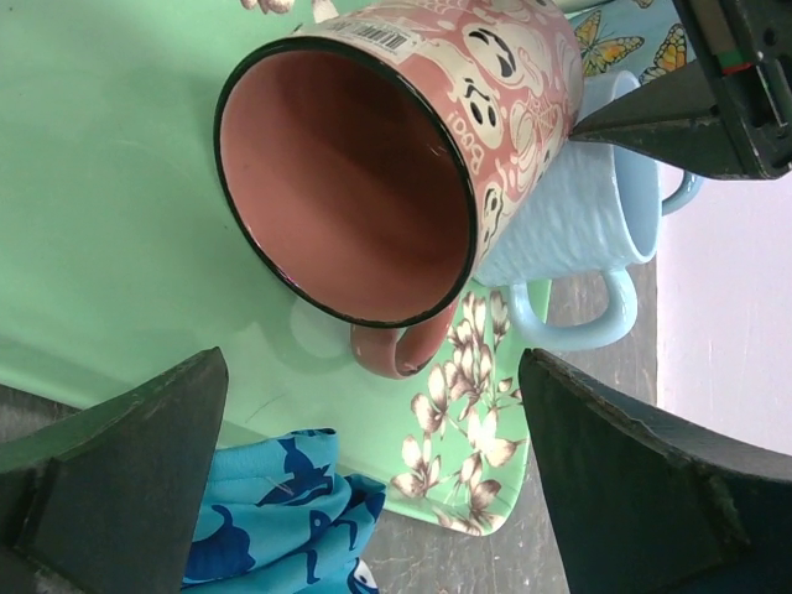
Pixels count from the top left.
If the photo were rotated 180 degrees, which side would the butterfly-print cup at x=629, y=31 end up on, left or right? -> left
With y growing downward, would a filter keeping objects whose y is greater than the y of the butterfly-print cup at x=629, y=31 keep the light blue cup at x=582, y=229? -> yes
